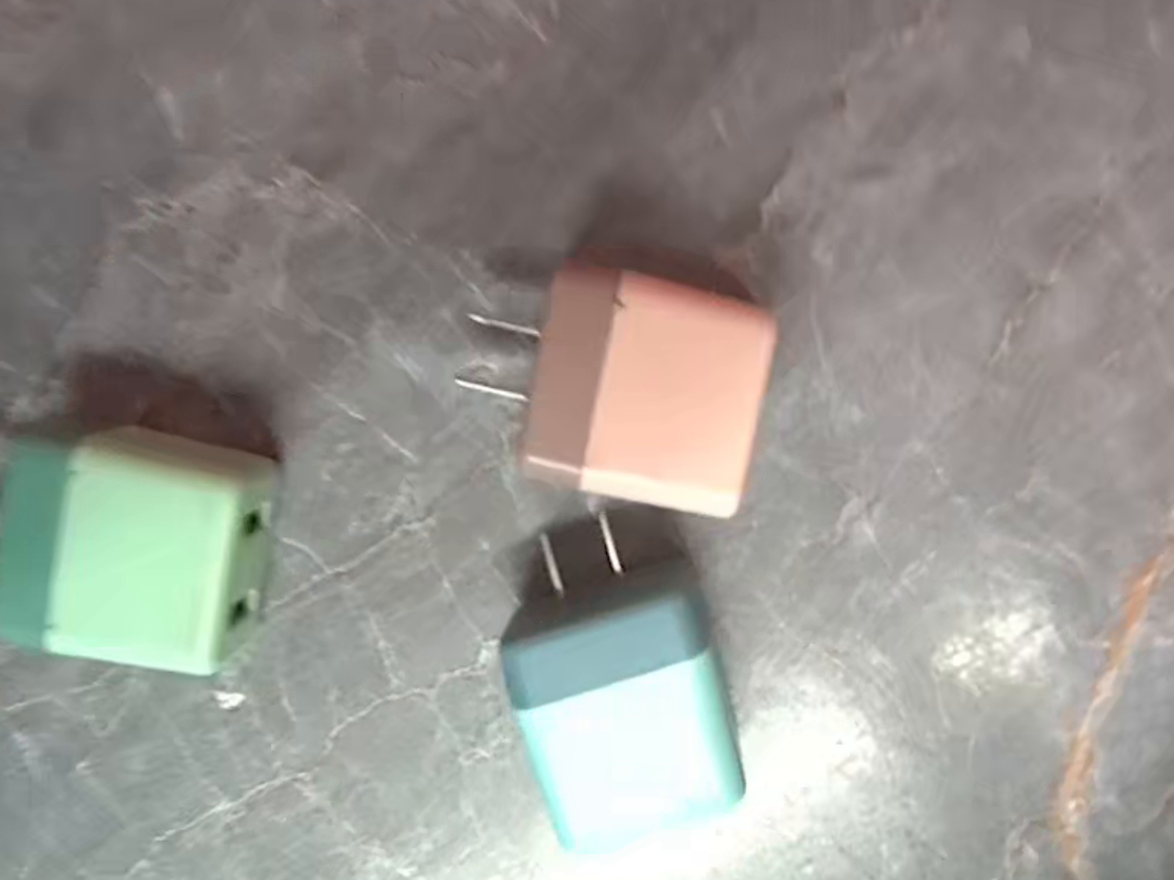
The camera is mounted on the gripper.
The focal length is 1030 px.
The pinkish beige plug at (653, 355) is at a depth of 200 millimetres.
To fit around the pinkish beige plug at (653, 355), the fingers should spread 44 millimetres.
